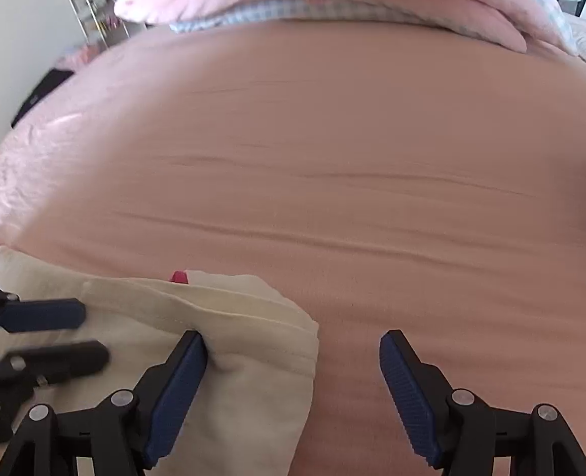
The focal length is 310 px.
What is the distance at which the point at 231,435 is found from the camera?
10.5 cm

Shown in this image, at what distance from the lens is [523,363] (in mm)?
113

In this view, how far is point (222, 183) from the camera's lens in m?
0.23

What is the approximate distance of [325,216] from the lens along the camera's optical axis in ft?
0.62

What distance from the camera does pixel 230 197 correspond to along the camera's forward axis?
0.21m

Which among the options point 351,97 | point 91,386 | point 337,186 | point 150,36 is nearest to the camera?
point 91,386

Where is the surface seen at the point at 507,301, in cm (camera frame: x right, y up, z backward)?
(11.2, -3.2, -13.4)

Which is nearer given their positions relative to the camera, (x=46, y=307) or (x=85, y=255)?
(x=46, y=307)

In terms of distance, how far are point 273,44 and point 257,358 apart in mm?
456

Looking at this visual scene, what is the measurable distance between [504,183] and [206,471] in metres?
0.24

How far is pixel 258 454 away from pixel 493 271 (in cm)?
14.8

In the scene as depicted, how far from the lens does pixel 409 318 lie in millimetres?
141

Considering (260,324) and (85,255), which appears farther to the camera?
(85,255)

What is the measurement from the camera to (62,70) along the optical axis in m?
1.32

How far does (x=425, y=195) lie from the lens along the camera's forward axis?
0.19m

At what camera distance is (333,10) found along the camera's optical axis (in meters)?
0.45

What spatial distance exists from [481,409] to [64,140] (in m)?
0.55

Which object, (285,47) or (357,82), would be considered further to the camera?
(285,47)

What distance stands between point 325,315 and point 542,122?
0.936 ft

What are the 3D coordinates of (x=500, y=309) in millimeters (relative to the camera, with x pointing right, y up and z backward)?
(107, -36, -133)

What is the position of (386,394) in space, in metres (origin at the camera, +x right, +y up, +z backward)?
(0.041, -0.068, -0.121)

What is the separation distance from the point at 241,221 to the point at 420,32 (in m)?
0.44

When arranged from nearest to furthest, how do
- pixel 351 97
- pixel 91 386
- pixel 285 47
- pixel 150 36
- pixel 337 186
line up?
pixel 91 386
pixel 337 186
pixel 351 97
pixel 285 47
pixel 150 36
